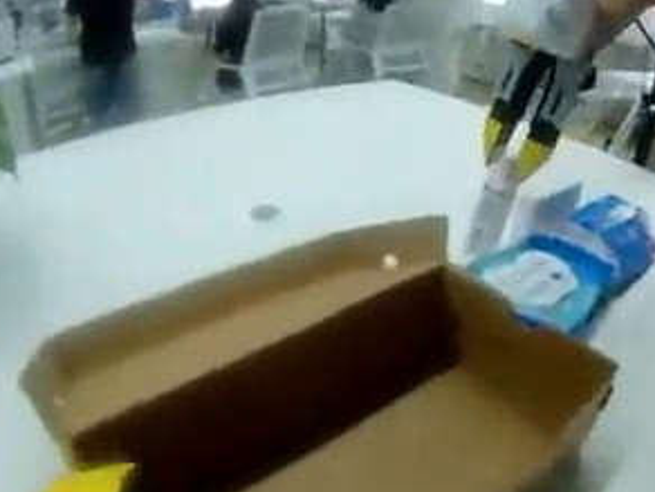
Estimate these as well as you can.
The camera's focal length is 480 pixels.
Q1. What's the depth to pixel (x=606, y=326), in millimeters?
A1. 401 mm

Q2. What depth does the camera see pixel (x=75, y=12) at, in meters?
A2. 2.150 m

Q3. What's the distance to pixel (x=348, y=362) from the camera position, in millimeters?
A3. 321 mm

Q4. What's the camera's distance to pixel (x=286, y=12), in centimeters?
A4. 256.3 cm

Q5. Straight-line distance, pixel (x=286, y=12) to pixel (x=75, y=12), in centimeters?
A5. 125.0 cm

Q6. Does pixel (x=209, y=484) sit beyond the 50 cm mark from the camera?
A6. no

